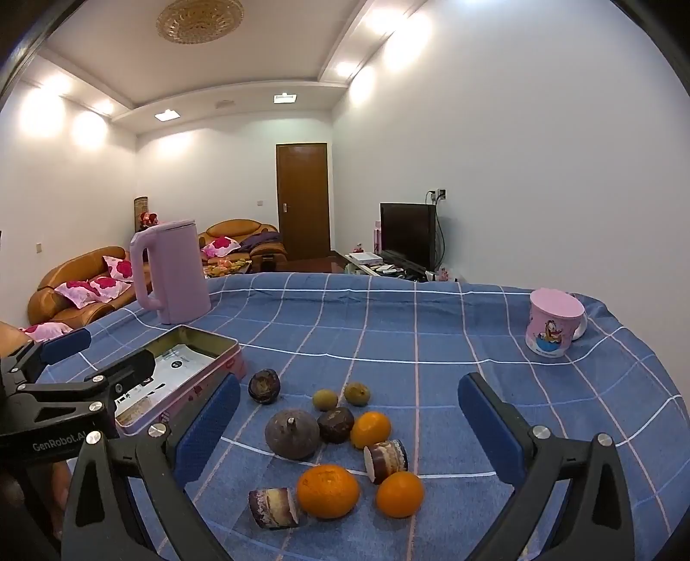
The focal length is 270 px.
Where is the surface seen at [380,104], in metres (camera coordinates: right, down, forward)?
(0.328, -1.970, 2.180)

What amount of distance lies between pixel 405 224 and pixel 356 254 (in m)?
0.724

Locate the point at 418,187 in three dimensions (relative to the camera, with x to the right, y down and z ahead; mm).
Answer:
(552, -857, 1892)

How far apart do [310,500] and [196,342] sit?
12.89 inches

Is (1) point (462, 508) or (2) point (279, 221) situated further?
(2) point (279, 221)

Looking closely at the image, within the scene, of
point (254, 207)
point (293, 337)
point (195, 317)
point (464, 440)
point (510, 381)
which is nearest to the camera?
point (464, 440)

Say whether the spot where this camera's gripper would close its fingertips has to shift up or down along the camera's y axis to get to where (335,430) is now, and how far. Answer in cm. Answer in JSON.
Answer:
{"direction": "down", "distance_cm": 8.8}

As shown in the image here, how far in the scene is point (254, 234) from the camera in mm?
3796

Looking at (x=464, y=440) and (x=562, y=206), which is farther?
(x=562, y=206)

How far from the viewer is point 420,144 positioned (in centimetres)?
172.7

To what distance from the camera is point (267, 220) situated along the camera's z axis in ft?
13.703

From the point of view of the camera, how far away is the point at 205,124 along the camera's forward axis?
129.99 inches

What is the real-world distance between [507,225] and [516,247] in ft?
0.413

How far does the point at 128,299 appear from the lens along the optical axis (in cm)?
182.6

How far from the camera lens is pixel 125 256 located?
2641 mm

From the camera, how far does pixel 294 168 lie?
4055mm

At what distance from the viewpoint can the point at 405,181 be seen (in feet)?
6.782

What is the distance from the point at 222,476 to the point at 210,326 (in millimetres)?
345

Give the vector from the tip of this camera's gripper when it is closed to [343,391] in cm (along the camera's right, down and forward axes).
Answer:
(-0.6, 7.0, 15.8)

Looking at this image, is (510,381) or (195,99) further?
(195,99)

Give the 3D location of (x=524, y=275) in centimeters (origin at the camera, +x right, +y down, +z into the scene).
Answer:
(86.0, -10.7, 108.2)

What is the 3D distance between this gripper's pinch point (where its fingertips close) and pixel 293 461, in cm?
14.8

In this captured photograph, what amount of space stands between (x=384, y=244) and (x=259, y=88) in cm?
296.7

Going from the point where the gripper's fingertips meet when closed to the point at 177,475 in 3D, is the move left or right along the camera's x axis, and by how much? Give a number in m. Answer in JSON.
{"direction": "left", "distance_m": 0.051}

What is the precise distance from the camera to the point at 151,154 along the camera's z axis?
311.9cm

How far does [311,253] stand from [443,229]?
10.432 feet

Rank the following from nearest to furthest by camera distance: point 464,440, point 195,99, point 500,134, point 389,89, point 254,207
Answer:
1. point 464,440
2. point 500,134
3. point 389,89
4. point 195,99
5. point 254,207
